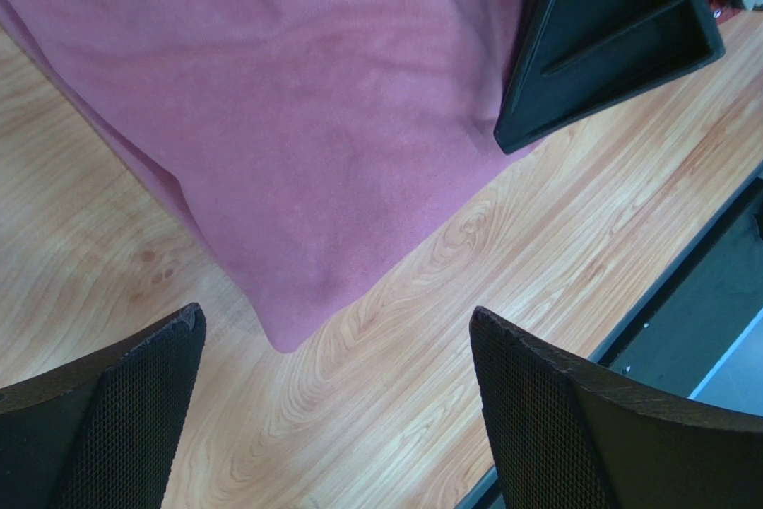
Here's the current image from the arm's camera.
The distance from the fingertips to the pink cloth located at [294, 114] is 10 cm.
